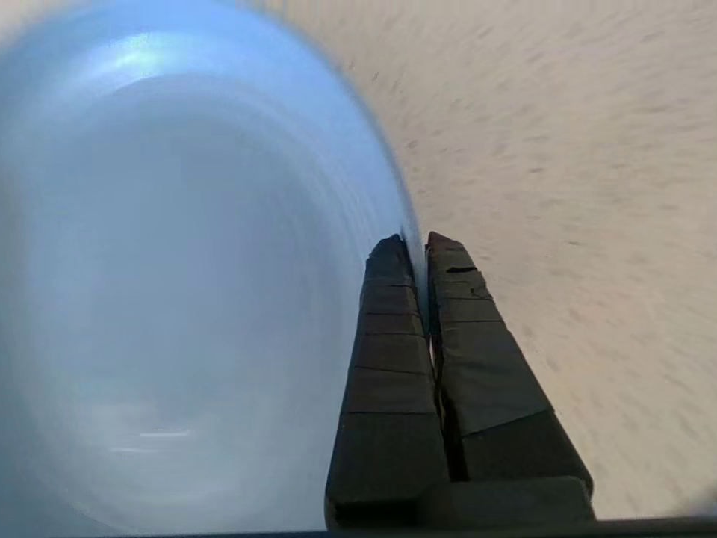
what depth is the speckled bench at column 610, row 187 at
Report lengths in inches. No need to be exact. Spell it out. Eight inches.
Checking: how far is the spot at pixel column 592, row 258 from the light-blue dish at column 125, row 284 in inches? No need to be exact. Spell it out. Eight inches.
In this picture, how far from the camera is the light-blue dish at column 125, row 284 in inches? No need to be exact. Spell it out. Eight inches.
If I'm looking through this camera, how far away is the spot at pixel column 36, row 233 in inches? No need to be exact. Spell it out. Nine inches.
